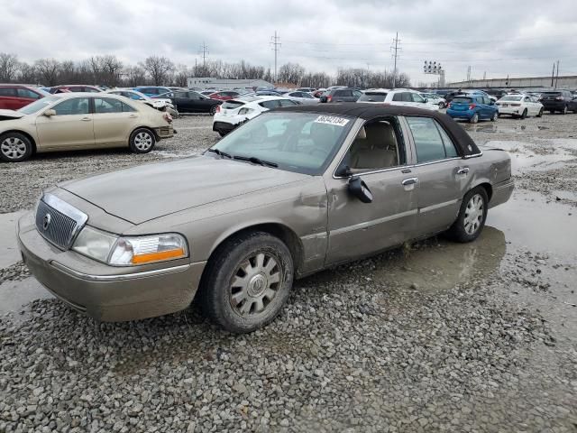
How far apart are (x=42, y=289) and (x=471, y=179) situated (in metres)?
4.35

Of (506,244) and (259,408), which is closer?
(259,408)

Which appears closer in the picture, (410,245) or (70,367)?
(70,367)

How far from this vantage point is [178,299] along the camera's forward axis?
9.34ft

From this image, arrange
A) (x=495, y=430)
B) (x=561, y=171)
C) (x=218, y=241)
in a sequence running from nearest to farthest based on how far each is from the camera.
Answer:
(x=495, y=430)
(x=218, y=241)
(x=561, y=171)

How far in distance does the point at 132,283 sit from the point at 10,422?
0.91m

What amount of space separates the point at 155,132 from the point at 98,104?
1.55 m

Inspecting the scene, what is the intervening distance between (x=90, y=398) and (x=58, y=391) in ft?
0.67

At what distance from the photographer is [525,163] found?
11.3m

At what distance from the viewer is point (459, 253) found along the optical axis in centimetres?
501

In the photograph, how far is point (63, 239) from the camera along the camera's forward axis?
2910 mm

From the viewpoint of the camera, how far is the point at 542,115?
31375mm

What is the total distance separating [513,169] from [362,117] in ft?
26.1

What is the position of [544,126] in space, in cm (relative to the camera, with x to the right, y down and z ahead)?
(1258, -441, 2255)

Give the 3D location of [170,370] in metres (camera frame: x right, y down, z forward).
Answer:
(-0.73, 0.95, 2.84)

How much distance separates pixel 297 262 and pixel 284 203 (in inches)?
20.4

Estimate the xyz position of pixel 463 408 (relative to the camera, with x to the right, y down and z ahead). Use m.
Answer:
(0.99, 1.08, 2.59)

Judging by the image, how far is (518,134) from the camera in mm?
18312

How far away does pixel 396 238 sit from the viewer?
422 centimetres

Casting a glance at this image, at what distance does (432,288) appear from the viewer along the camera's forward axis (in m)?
4.13

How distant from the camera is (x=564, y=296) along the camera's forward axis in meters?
4.02

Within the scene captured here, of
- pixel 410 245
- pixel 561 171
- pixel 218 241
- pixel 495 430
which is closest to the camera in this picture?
pixel 495 430
